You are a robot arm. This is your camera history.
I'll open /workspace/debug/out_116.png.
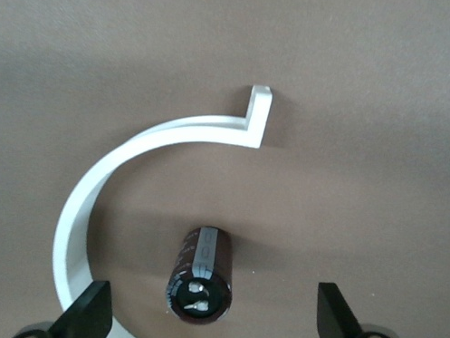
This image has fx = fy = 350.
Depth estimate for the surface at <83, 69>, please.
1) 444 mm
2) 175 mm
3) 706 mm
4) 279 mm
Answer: 2
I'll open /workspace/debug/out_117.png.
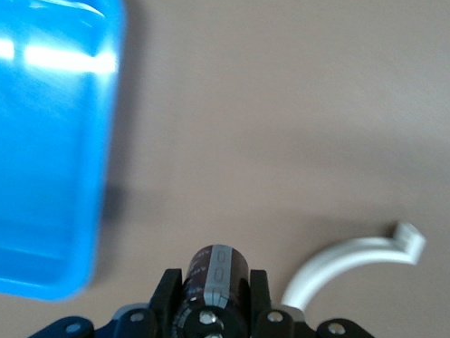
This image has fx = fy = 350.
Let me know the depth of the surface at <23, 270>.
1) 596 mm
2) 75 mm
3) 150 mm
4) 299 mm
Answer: 4
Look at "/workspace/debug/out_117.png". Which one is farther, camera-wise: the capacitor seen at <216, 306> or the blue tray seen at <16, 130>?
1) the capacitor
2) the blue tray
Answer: 2
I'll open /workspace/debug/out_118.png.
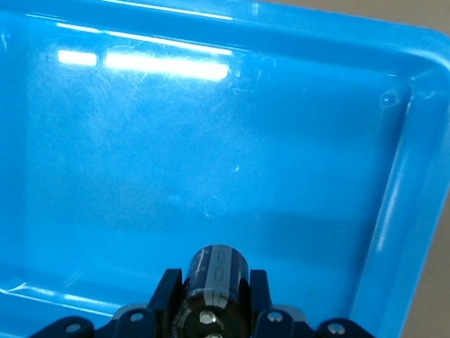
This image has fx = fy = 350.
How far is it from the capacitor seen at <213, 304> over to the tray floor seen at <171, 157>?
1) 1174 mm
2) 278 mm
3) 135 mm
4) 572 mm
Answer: 3
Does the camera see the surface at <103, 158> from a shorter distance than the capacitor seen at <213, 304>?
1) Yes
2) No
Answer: 2
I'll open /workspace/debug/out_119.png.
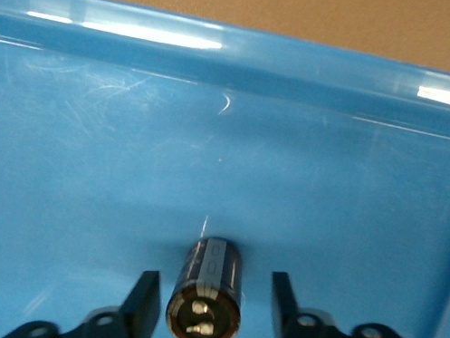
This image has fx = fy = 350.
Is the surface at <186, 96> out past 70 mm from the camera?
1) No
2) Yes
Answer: 2
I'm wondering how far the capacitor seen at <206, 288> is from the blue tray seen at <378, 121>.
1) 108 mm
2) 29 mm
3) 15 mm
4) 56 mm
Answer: 1
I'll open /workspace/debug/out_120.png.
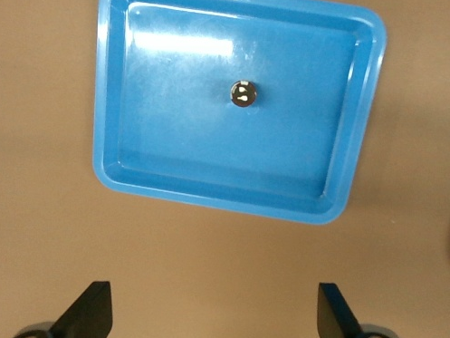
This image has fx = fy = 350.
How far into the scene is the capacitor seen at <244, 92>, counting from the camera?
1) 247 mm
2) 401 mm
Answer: 2
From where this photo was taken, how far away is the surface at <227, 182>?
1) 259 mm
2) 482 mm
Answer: 2
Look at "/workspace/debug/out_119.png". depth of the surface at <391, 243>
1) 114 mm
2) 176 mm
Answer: 2
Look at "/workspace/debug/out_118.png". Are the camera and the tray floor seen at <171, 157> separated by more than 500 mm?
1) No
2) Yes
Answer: 1
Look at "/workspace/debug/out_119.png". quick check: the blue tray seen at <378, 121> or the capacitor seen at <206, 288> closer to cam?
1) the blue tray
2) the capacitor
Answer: 2
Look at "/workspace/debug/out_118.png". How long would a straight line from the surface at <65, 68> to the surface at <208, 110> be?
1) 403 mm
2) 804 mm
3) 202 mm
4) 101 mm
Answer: 4
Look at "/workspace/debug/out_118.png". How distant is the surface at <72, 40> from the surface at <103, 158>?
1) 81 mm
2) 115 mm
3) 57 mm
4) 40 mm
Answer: 1
